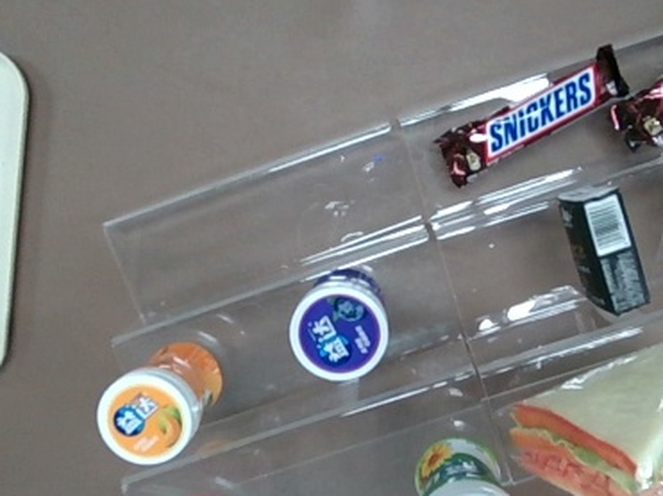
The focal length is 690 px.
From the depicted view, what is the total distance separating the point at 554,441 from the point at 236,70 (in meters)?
0.360

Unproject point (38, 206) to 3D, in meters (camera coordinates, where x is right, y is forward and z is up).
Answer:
(-0.231, 0.571, 0.032)

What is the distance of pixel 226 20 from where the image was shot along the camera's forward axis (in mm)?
542

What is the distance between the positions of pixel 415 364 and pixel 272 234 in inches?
6.08

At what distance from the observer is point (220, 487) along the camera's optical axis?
1.386 ft

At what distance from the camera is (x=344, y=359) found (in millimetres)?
385

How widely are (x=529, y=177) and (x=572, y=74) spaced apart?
8.5 cm

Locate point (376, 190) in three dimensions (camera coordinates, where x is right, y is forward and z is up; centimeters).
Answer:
(3.6, 54.2, 4.5)

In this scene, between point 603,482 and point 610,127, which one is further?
point 610,127

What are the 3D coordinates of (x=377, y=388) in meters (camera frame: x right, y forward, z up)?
(0.038, 0.554, -0.114)

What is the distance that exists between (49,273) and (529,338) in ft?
1.279

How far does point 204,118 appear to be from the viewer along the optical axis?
21.68 inches

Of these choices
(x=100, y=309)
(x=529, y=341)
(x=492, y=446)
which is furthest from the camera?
(x=100, y=309)

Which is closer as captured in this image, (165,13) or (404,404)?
(404,404)

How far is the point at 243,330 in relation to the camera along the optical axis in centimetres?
56.2

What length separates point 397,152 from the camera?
0.537 meters

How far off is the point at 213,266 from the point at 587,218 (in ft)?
0.972

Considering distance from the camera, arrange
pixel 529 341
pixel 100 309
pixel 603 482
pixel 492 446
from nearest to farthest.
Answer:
1. pixel 603 482
2. pixel 492 446
3. pixel 529 341
4. pixel 100 309

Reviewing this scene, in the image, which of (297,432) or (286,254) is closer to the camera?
(297,432)

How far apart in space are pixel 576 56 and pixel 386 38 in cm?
14.4

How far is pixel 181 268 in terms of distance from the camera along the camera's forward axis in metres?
0.564

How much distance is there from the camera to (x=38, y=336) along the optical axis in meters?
0.581

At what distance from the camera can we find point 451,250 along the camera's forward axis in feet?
1.771
